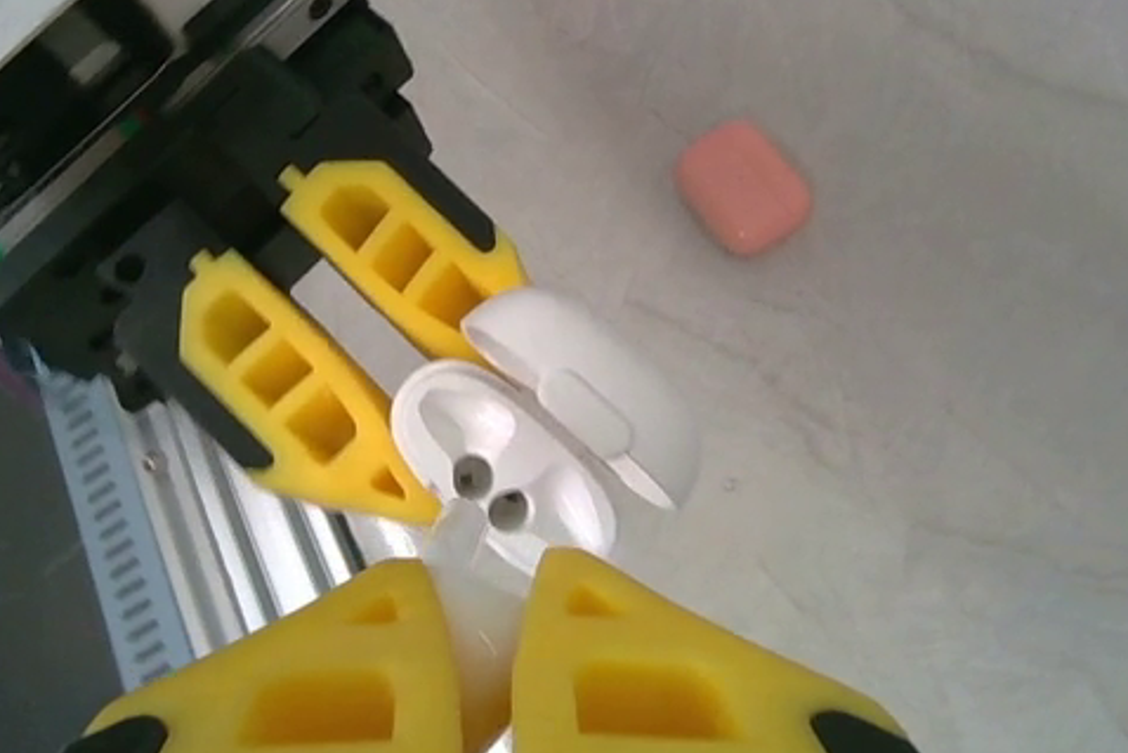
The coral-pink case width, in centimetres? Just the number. 6.1
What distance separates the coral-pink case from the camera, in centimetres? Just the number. 41.2
